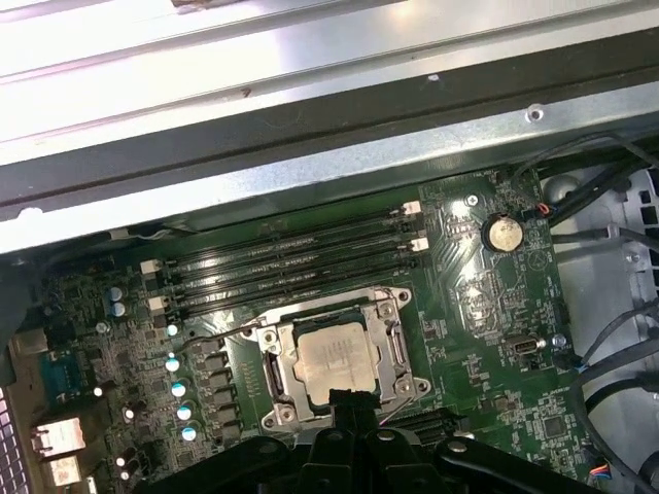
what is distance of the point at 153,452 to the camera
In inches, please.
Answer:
~9.5 inches.
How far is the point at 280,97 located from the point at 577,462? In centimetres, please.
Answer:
~30.1 centimetres.
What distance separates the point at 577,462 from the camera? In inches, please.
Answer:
~9.9 inches.
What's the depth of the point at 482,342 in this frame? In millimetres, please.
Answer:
~248 millimetres.
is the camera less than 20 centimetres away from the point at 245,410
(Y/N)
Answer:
N.
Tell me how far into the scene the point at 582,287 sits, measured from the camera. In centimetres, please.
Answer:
~26.5 centimetres.
